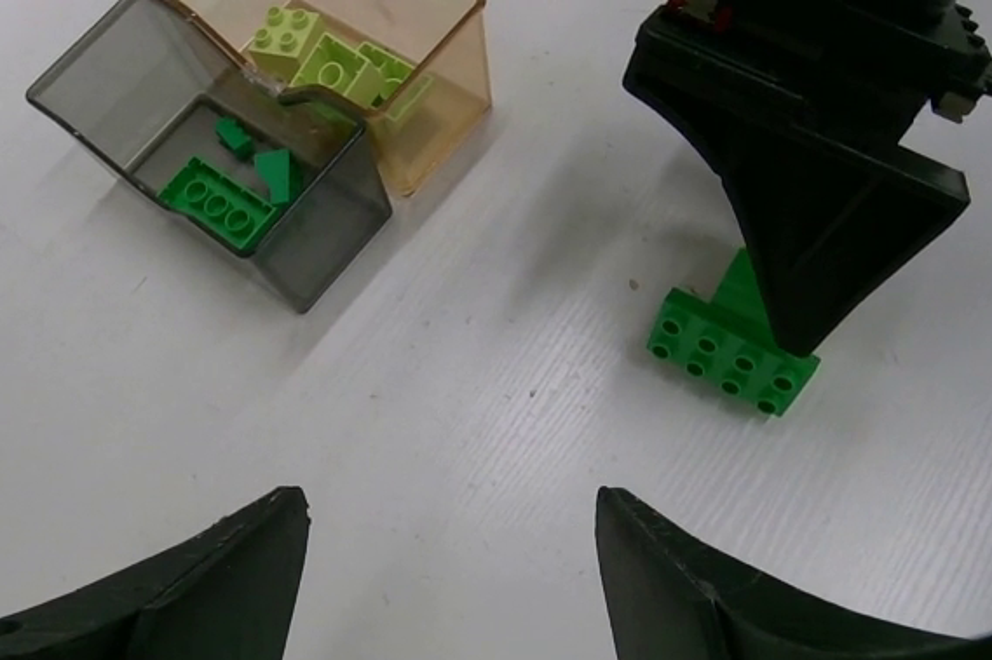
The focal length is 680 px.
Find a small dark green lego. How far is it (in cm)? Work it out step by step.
Pixel: (720, 340)
Opposite edges: (695, 296), (774, 415)
Apparent span = √((774 - 695)² + (415 - 296)²) = 143 px
Real span ≈ 5.9 cm
Distance = focal length × real span / apparent span = 680 × 5.9 / 143 = 28.1 cm
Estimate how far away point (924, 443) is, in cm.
27.6
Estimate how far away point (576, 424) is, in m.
0.300
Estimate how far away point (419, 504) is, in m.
0.300
